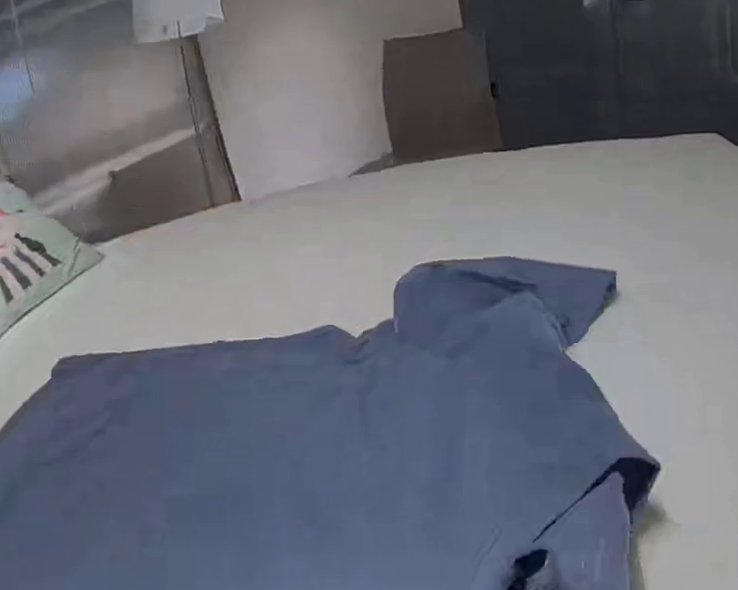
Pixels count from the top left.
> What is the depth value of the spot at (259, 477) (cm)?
27.6 cm
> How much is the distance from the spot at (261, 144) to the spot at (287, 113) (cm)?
21.3 cm
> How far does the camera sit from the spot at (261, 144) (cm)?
281.4 cm
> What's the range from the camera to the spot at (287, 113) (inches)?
107.5 in
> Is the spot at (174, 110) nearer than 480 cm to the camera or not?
Yep
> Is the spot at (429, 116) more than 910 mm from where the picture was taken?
Yep
